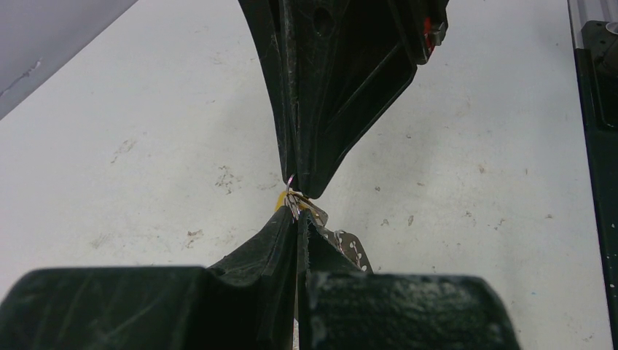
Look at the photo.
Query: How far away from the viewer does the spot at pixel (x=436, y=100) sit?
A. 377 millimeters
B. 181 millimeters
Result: A
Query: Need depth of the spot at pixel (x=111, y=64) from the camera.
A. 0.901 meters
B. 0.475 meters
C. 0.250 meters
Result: B
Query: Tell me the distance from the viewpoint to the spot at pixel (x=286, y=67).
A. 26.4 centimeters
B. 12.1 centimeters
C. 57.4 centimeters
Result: B
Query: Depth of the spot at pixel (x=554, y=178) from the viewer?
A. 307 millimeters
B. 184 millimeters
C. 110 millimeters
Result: A
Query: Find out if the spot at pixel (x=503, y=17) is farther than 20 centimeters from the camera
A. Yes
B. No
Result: A
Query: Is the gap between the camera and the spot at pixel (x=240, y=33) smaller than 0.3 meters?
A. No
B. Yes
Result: A
